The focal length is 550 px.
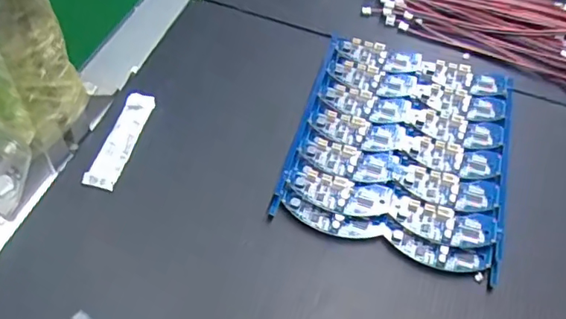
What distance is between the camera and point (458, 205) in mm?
340

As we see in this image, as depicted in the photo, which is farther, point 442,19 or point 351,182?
point 442,19

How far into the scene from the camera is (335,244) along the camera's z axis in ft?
1.077

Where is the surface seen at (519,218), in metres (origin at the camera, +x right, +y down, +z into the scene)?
(0.147, 0.036, 0.341)

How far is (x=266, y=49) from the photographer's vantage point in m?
0.430

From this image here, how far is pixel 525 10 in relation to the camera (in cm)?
45.4

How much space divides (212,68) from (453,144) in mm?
184

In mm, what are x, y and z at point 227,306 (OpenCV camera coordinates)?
(-31, 82, 305)

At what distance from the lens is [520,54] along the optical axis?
44.3 cm

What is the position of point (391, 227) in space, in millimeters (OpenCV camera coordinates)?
(66, 42, 334)

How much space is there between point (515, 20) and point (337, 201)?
0.243m

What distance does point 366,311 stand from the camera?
12.09 inches

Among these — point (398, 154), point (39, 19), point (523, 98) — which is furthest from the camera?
point (523, 98)

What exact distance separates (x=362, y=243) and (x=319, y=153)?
0.064 m

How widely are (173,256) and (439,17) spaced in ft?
0.955

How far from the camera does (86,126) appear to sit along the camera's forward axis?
36.7cm

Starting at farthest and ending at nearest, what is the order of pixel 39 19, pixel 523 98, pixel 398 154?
pixel 523 98 → pixel 398 154 → pixel 39 19

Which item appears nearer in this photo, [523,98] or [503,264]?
[503,264]

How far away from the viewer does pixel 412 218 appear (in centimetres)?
33.3

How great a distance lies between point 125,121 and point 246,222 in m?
0.112

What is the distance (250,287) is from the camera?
0.312 metres

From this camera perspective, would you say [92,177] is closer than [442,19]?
Yes

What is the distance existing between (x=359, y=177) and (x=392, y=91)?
82 mm
